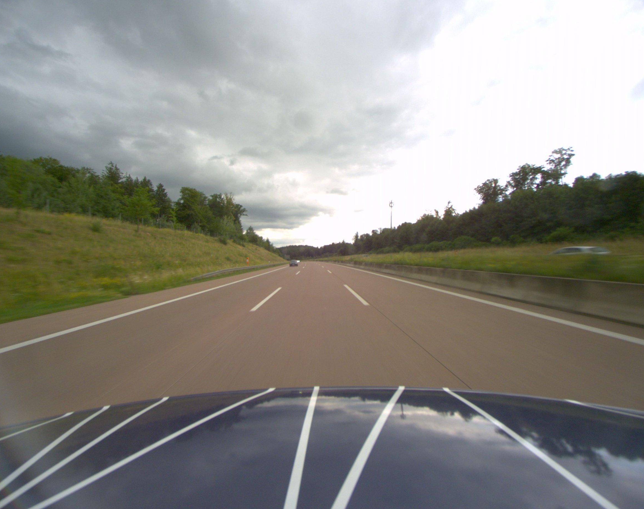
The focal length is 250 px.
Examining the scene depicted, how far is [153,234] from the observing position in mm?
33511

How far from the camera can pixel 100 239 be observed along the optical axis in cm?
2217

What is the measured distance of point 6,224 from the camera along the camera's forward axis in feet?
53.5

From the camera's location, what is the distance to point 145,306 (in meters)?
9.71

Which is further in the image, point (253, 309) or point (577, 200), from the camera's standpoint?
point (577, 200)

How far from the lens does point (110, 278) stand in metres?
15.7

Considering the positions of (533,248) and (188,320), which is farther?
(533,248)

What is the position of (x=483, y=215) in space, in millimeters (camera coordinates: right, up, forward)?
(40513, 9669, 64077)

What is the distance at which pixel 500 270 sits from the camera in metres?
9.32

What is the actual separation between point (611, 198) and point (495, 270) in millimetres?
50998

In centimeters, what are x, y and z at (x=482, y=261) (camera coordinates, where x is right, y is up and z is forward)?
(756, -36, 1200)

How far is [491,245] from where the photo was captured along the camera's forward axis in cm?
5306

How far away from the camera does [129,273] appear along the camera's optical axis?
59.0 ft

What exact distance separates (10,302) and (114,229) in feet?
69.0

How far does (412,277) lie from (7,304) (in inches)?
763

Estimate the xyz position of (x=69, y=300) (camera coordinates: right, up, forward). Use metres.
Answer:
(-10.36, -1.88, 10.07)

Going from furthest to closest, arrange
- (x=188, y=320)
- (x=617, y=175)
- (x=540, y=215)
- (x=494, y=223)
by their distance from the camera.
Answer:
(x=494, y=223), (x=540, y=215), (x=617, y=175), (x=188, y=320)

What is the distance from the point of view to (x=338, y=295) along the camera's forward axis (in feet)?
35.8

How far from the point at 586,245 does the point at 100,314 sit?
45.1 metres

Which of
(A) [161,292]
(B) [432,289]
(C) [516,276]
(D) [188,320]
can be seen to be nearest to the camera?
(D) [188,320]

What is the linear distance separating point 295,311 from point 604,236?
4372 centimetres

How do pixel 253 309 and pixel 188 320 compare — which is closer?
pixel 188 320

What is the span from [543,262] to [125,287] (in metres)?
21.1
